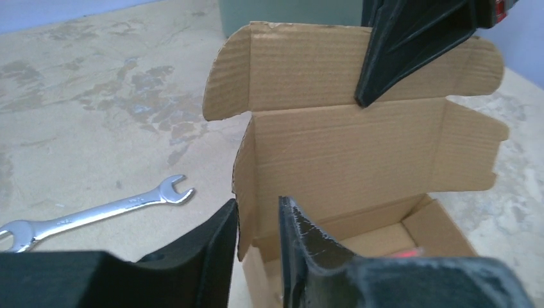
Which way is the box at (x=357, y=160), left or right of the gripper jaws?
right

I need the approach-axis distance from the fingertips to the box. Give it in cm.
5.8 centimetres

